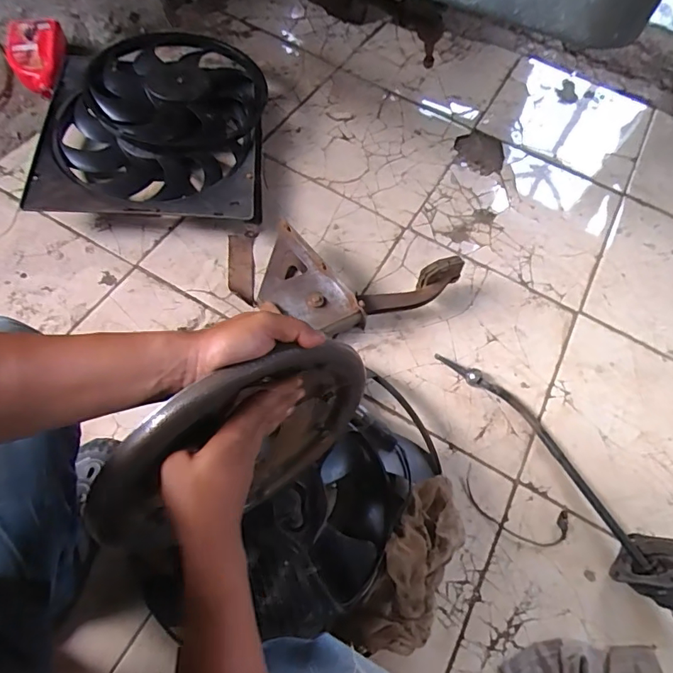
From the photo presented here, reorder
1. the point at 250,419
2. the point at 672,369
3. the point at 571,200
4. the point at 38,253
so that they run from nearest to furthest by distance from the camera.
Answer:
the point at 250,419 → the point at 38,253 → the point at 672,369 → the point at 571,200

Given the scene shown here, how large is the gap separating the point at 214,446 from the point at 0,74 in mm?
1009

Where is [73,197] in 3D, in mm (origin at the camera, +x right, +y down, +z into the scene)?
(-447, -237, 821)

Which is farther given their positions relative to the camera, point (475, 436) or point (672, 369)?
point (672, 369)

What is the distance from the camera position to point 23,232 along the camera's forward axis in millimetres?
847

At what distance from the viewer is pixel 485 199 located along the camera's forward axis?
3.631 feet

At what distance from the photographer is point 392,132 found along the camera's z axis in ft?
3.75

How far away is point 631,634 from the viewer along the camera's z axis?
0.73 m

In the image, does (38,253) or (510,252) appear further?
(510,252)

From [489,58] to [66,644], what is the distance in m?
1.50

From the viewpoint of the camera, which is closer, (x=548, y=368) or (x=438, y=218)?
(x=548, y=368)

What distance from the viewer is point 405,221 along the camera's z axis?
104.1cm

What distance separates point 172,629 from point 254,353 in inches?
17.32

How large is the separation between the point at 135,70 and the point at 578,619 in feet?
4.11

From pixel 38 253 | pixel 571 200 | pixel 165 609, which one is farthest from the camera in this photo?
pixel 571 200

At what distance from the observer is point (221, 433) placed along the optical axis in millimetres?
399

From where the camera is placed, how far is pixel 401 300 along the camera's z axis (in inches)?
34.36

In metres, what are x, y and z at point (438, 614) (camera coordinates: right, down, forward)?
(0.150, 0.409, 0.710)

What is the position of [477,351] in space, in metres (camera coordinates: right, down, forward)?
(0.270, 0.028, 0.923)

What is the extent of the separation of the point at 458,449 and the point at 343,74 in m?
0.93

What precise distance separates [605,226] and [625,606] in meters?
0.77

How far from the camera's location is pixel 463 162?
1.15m

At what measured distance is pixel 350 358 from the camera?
467 millimetres
